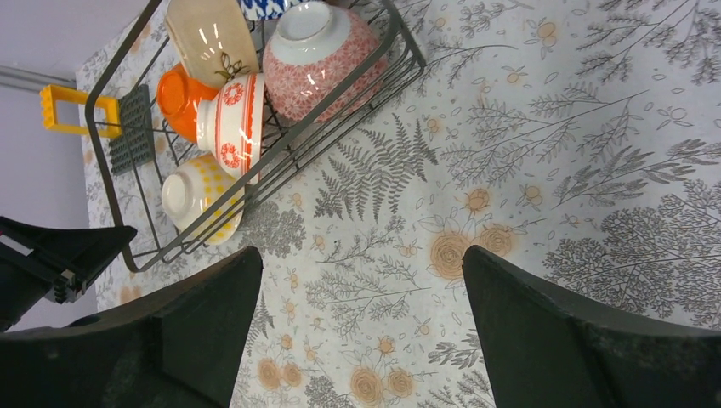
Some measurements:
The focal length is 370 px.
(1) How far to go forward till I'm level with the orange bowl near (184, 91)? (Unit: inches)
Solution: 11.5 in
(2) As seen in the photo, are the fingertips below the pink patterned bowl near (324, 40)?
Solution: yes
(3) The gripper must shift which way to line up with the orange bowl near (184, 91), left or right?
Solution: left
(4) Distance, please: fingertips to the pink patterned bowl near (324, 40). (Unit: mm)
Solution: 207 mm
